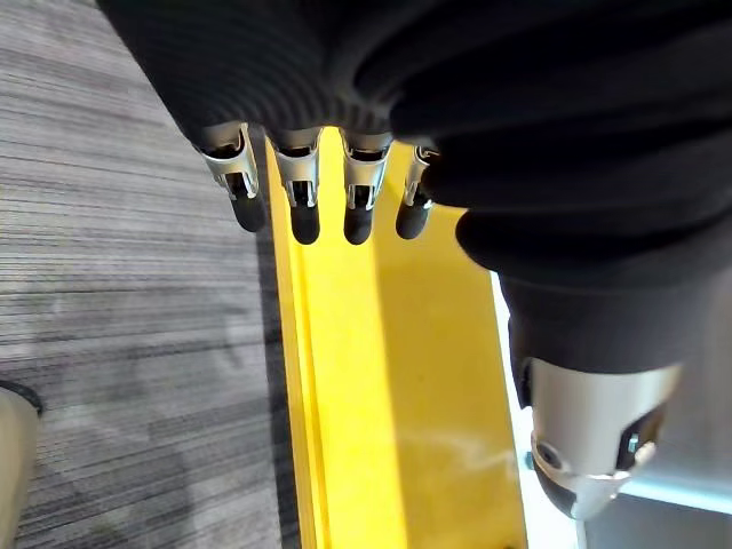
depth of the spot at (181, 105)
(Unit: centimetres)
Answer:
7.9
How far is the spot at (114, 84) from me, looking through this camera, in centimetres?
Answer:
53.9
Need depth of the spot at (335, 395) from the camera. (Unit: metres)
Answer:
0.453
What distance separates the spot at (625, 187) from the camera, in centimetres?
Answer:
5.1
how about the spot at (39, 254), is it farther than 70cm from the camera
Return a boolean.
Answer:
false
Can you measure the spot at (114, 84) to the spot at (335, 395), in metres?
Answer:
0.586
